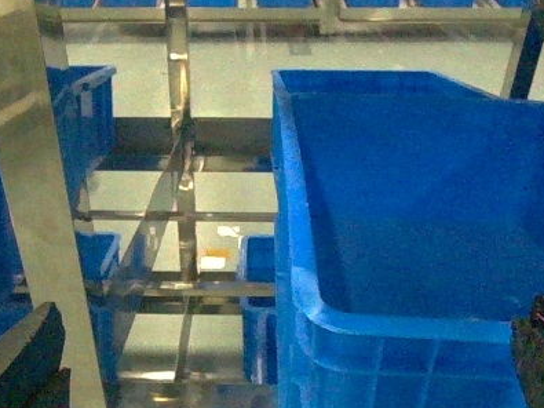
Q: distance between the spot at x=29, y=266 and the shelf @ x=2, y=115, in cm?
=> 10.4 cm
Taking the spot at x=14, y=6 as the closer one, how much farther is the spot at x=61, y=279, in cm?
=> 9.2 cm
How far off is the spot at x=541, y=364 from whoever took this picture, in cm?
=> 9.9 cm
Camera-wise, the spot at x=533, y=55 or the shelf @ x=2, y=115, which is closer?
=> the shelf @ x=2, y=115
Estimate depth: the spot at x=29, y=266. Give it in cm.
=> 34.4 cm
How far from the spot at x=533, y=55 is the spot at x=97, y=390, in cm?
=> 95.3 cm
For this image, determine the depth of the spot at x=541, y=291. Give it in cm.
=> 60.4 cm
